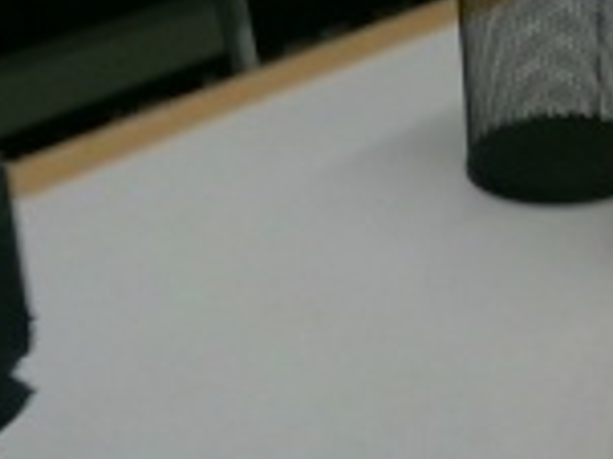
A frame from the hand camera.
Query: For the spot at pixel (233, 339) and the spot at pixel (448, 420), whose distance to the camera is larger?
[A] the spot at pixel (448, 420) [B] the spot at pixel (233, 339)
Result: [B] the spot at pixel (233, 339)
Query: What depth would a depth sensor at the camera report for the spot at pixel (606, 62)?
[A] 34 cm [B] 9 cm [C] 17 cm [D] 68 cm
Result: [A] 34 cm
Query: In this picture, how far from the camera is the spot at pixel (489, 266)?
[A] 34 cm [B] 17 cm [C] 24 cm
Result: [A] 34 cm
Query: is the spot at pixel (387, 123) nearer to camera compared to the spot at pixel (493, 339)
[A] Yes [B] No
Result: [B] No
Query: Depth reading at the spot at pixel (26, 34)?
[A] 351 cm [B] 179 cm
Result: [B] 179 cm
Query: What's the 3D distance the spot at pixel (448, 420) to the spot at pixel (26, 34)?
[A] 170 cm [B] 342 cm
Result: [A] 170 cm
